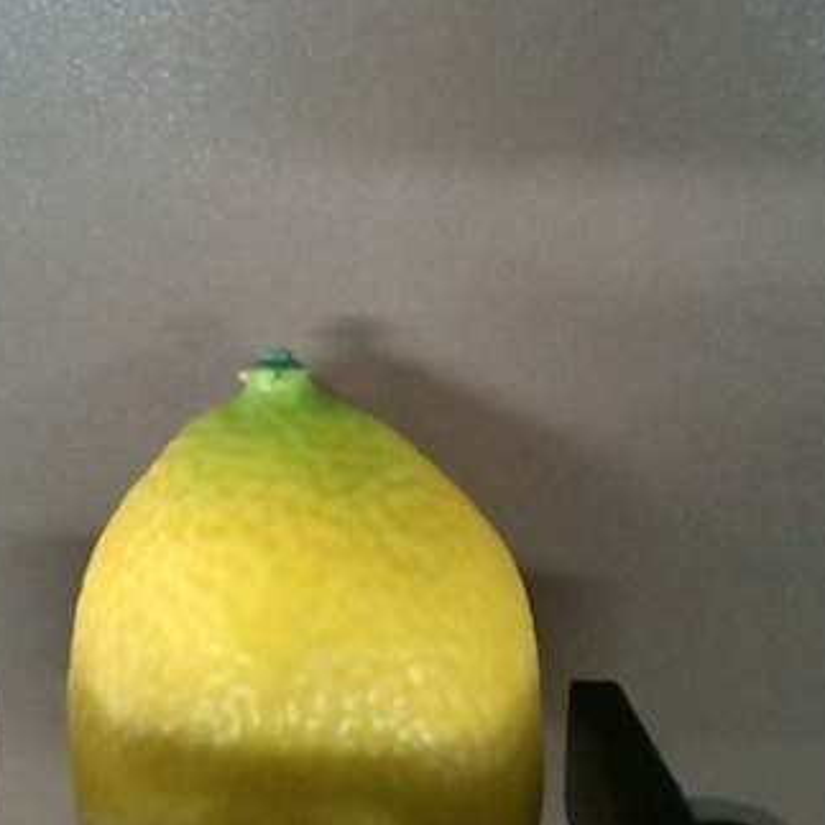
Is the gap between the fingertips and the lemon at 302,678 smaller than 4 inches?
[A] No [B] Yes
B

